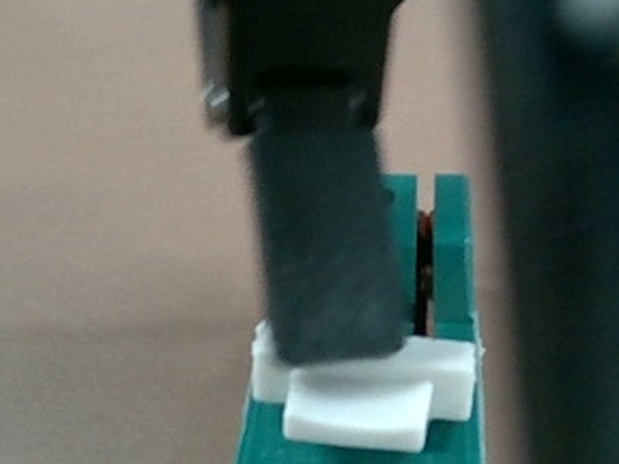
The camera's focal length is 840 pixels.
Operator: Which has more distance from the camera: point (329, 140) or point (41, 301)? Reply in plain English.
Robot: That would be point (41, 301).
Operator: i need the depth for point (529, 389)
Reply in plain English.
Robot: I'd estimate 9.2 cm.
Operator: Estimate the distance from the camera to point (486, 106). Reply in plain English.
Robot: Approximately 9.1 cm.
Operator: I'd like the distance from the camera to point (3, 192). Reply in plain English.
Robot: Roughly 28.3 cm from the viewpoint.
Operator: Is point (108, 172) nearer than 62 cm to the camera or not? Return a boolean.
Robot: true
Operator: What's the z-distance of point (370, 1) from the camera? Reply in plain English.
Robot: I'd estimate 12.2 cm.
